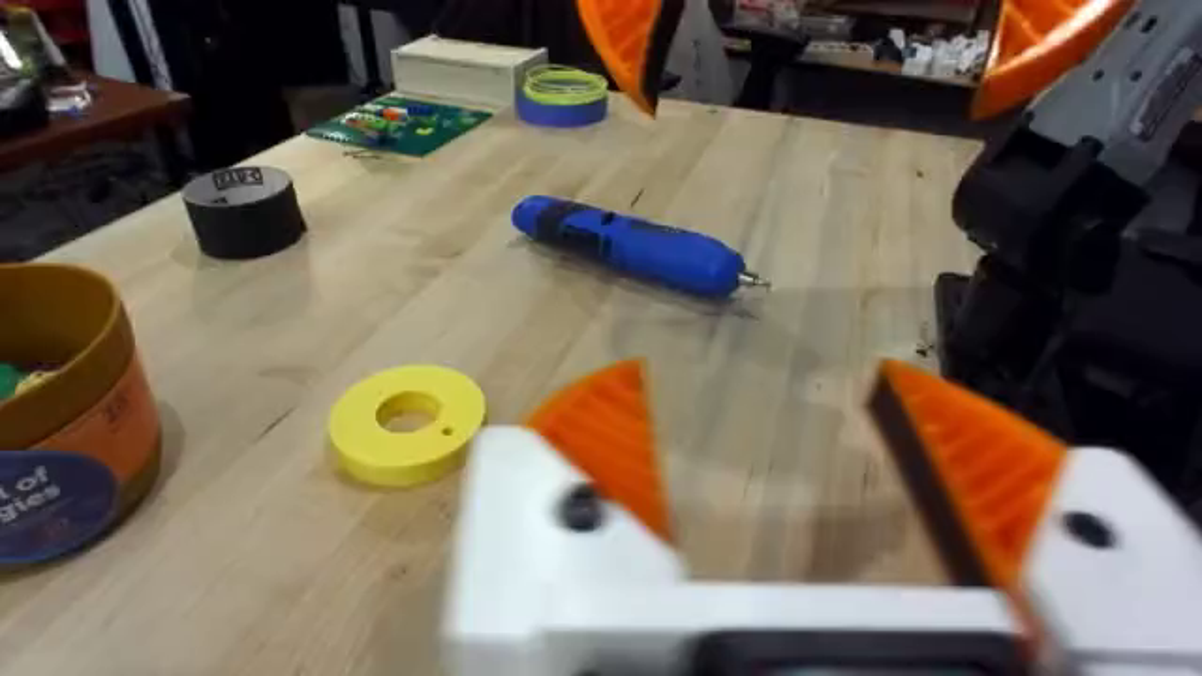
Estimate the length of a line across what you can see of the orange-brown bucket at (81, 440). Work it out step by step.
True span ≈ 14.5 cm
Opposite edges: (80, 269), (80, 547)
Span in the image = 547 - 269 = 278 px
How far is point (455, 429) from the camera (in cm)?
39.2
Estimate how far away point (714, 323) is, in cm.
51.2
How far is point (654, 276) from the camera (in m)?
0.541
